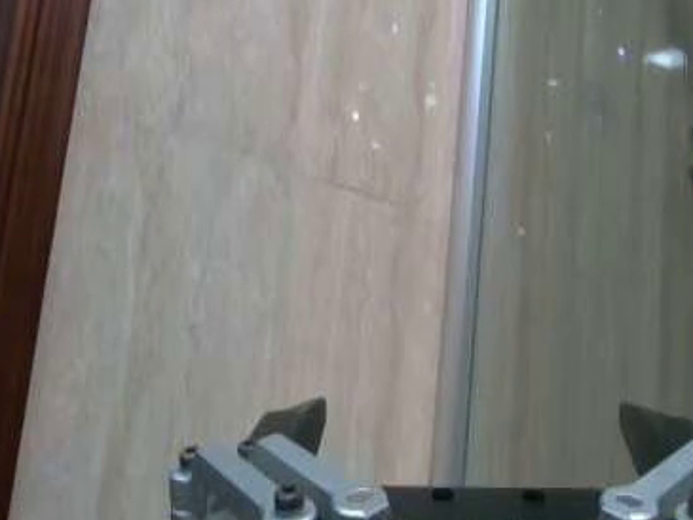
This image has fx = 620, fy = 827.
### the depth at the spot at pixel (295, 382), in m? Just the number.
0.759

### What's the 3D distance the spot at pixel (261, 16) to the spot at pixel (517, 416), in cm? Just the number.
49.4

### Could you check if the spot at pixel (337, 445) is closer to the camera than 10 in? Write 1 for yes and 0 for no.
0

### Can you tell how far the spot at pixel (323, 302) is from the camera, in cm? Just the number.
78.1

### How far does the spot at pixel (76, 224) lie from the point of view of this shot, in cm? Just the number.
65.9

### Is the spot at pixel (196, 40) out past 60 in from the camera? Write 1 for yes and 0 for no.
0

